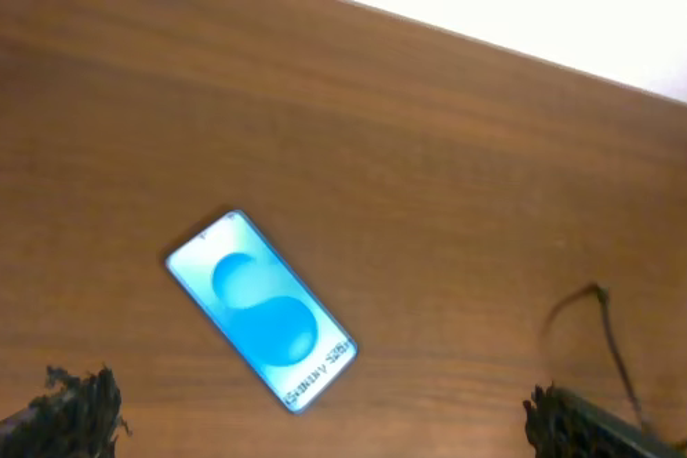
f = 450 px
Operator: Set the gripper width for the phone: how wide is it?
Robot: About 73 millimetres.
Operator: how long the phone in real life
Robot: About 158 millimetres.
